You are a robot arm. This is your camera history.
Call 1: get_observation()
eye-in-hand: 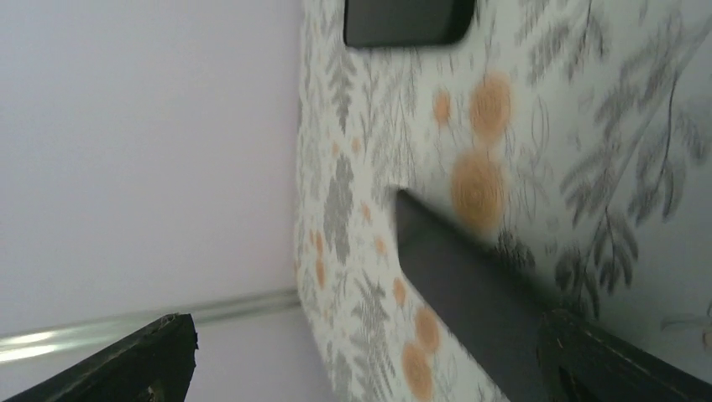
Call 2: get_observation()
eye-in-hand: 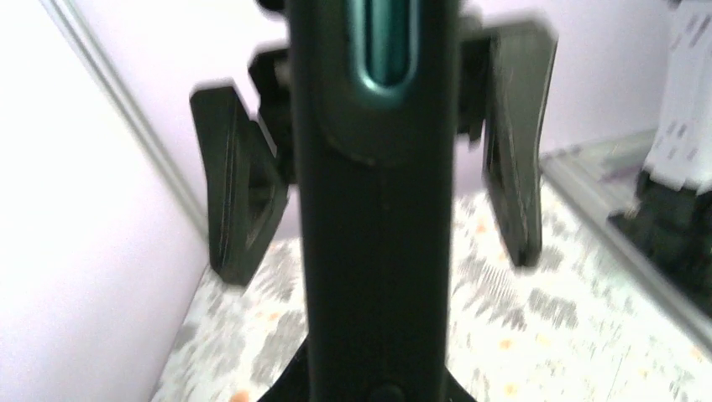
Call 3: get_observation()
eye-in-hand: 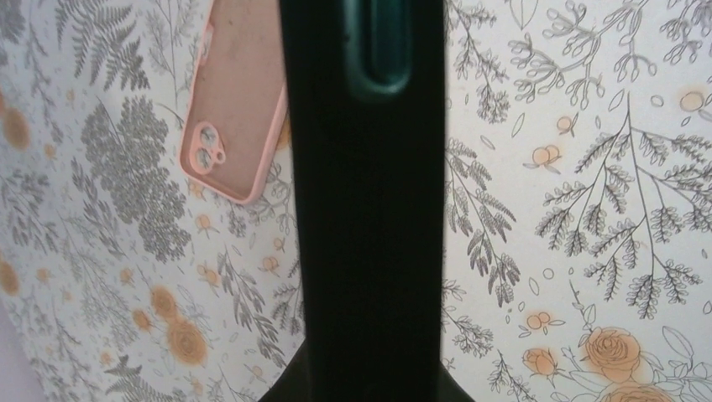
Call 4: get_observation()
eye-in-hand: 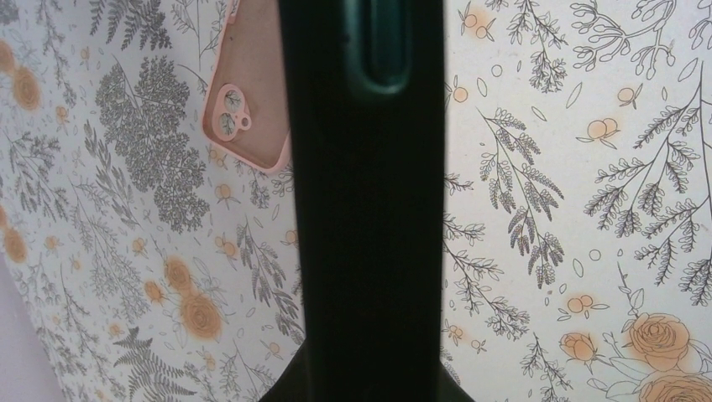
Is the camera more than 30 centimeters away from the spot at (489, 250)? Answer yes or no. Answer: no
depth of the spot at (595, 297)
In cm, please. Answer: about 20 centimeters
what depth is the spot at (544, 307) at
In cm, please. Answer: about 22 centimeters
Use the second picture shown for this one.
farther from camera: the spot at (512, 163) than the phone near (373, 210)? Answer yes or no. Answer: yes
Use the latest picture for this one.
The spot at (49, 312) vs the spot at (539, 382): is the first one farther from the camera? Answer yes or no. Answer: yes
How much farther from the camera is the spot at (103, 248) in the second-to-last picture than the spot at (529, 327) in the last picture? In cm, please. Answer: 13 centimeters
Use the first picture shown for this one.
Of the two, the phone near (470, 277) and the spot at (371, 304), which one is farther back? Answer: the spot at (371, 304)
